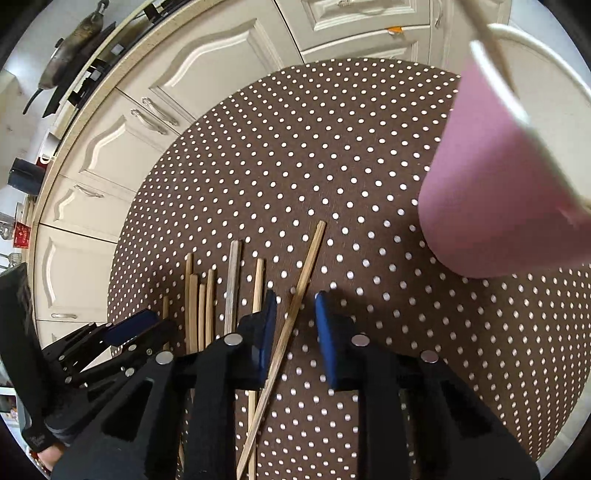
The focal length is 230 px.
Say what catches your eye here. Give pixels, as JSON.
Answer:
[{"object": "pink cup", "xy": [499, 192]}, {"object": "pan", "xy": [74, 44]}]

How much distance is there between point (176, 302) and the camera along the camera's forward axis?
168 millimetres

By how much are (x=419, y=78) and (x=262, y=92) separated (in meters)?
0.14

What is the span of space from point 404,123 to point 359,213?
7.8cm

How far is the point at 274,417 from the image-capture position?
0.406 ft

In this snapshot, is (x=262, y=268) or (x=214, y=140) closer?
(x=262, y=268)

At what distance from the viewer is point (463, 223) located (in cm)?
6.9

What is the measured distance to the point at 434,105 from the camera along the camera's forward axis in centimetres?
12.8

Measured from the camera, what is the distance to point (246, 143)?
17.4 centimetres

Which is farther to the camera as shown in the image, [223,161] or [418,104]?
[223,161]

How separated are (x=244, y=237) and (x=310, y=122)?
0.330 feet

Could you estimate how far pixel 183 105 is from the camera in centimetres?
45.4

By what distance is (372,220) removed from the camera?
0.13m

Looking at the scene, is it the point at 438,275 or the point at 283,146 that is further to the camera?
the point at 283,146

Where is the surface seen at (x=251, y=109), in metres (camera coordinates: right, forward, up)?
(-0.039, 0.182, 0.120)

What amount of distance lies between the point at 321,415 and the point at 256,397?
4.7cm

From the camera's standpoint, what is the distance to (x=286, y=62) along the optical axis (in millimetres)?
430

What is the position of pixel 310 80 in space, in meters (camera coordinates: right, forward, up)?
(0.014, 0.169, 0.146)
